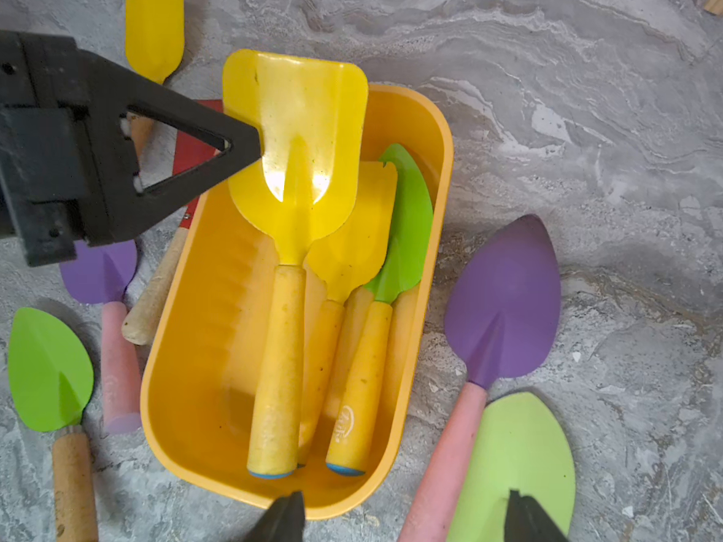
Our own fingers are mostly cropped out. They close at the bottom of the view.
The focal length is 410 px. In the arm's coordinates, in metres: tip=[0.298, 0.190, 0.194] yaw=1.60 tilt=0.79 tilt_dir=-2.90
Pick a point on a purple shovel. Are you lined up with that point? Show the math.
Purple shovel: at (502, 312)
Going straight down, the gripper lands at: (467, 461)
Error right in the picture ~ 0.026 m
Error up in the picture ~ 0.087 m
Picture right, in the arm's axes = (cos(yaw), sin(yaw)) = (cos(1.60), sin(1.60)) = (-0.029, 1.000)
Picture up, in the arm's axes = (-sin(yaw), cos(yaw)) = (-1.000, -0.029)
Move = error right * picture right + error up * picture up = 0.026 * (-0.029, 1.000) + 0.087 * (-1.000, -0.029) = (-0.088, 0.023) m
Goal = tip + move = (0.298, 0.190) + (-0.088, 0.023) = (0.210, 0.213) m
Length of the move = sqrt((-0.088)**2 + 0.023**2) = 0.091 m
Lined up (within 0.02 m)? 0.091 >= 0.02, so no
